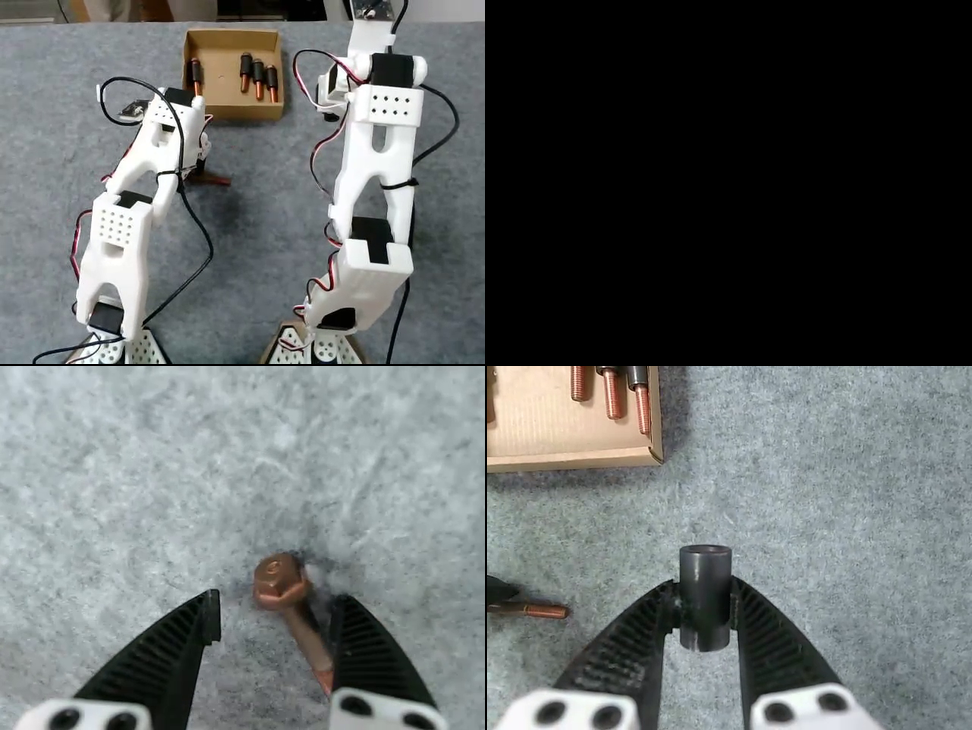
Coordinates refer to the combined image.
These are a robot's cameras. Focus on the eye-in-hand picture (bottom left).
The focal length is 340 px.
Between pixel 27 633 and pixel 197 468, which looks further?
pixel 27 633

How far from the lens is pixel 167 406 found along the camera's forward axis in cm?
9.9

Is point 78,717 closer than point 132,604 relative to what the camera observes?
Yes

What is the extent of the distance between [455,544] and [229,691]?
113mm

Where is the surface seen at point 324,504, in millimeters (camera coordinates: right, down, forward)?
(28, -12, 105)

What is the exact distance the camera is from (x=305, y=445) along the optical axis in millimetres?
96

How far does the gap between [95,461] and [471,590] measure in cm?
12.8

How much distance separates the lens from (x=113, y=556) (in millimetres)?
134

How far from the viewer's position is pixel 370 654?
0.09 metres

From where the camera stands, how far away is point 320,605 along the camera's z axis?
0.405 ft

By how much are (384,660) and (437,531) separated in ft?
0.14

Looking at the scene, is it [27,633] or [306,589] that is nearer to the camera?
[306,589]

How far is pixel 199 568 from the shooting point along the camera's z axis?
0.13 metres

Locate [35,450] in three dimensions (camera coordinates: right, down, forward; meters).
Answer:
(-0.067, -0.032, 0.116)

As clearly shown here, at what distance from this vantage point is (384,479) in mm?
97

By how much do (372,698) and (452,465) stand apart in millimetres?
63

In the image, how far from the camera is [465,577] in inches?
4.25
